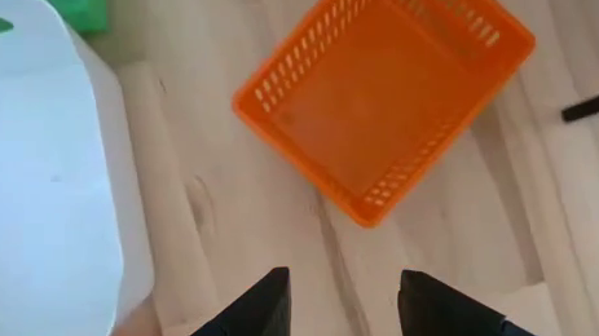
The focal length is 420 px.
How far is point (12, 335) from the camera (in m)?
0.295
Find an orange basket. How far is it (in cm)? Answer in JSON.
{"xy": [386, 92], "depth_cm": 30.1}
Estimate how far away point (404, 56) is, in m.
0.301
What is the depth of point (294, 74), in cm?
27.9
